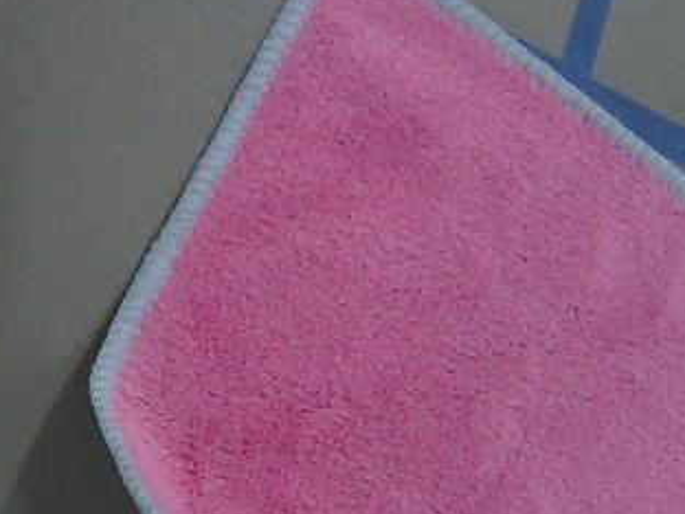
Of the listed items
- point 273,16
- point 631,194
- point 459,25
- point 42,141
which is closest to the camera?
point 42,141

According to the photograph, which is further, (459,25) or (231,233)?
(459,25)

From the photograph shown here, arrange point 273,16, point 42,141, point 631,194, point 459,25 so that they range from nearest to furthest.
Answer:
point 42,141 < point 273,16 < point 459,25 < point 631,194

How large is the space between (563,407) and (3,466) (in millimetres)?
148

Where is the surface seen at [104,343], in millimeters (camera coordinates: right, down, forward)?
(-53, 19, 223)

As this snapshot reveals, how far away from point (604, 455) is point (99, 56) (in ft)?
0.561

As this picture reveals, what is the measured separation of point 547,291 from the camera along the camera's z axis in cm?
27.8

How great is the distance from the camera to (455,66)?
0.869ft

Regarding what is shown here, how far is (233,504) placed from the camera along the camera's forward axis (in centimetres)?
23.6

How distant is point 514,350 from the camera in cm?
27.2

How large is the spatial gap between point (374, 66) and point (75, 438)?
0.114 metres

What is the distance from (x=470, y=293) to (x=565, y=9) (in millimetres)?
81

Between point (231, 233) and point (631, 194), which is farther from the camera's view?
point (631, 194)

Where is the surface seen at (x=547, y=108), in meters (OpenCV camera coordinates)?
(0.053, -0.039, 0.278)

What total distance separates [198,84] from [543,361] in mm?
117

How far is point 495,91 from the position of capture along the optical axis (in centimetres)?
27.0

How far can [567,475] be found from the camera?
0.918ft

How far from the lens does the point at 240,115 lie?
0.783ft

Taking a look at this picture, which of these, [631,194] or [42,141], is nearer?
[42,141]

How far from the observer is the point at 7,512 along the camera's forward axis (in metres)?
0.213

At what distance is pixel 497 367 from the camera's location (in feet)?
0.884

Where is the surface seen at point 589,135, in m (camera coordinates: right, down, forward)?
(0.066, -0.032, 0.285)

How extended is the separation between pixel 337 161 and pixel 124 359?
0.071 meters
